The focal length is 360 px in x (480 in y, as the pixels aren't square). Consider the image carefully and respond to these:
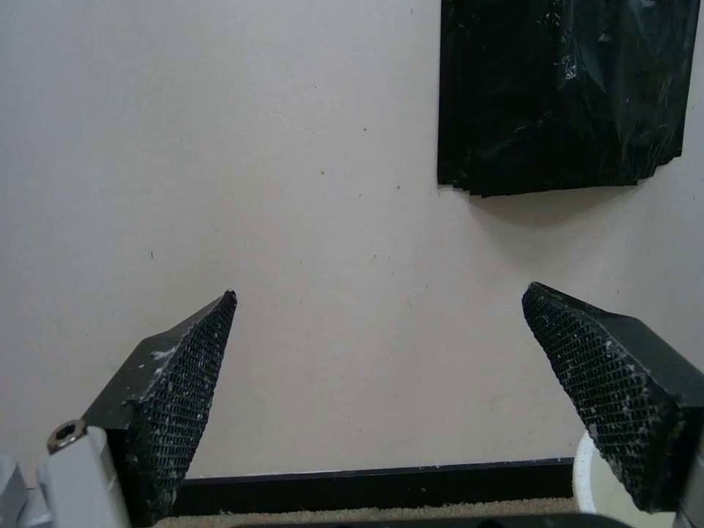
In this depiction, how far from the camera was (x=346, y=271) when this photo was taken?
21.04 inches

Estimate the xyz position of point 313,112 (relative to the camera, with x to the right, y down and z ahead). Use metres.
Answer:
(-0.052, -0.155, 0.491)

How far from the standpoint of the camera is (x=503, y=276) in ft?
1.735

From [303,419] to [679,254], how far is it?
0.590 metres

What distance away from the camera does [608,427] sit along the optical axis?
9.2cm

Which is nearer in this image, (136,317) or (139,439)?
(139,439)

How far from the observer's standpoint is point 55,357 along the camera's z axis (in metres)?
0.570

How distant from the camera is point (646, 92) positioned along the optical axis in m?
0.439

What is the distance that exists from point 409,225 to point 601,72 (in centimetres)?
26.3

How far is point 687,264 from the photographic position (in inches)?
20.22

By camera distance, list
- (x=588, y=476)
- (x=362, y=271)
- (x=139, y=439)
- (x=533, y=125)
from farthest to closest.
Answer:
(x=362, y=271)
(x=533, y=125)
(x=588, y=476)
(x=139, y=439)

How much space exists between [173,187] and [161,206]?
29mm

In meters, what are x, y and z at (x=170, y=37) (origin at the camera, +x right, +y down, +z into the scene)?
(-0.243, -0.228, 0.477)

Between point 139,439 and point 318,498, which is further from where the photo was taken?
point 318,498

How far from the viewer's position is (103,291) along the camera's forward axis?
54.8cm

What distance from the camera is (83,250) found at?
53.7cm

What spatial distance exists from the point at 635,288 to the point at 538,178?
211mm

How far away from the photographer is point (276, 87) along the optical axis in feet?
1.593

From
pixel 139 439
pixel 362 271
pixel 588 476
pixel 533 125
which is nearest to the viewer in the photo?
pixel 139 439

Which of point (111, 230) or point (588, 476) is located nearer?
point (588, 476)

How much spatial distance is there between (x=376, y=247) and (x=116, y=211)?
386 millimetres

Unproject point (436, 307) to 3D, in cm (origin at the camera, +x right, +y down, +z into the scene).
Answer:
(12.8, 4.9, 54.1)

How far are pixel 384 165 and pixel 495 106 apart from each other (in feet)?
0.503
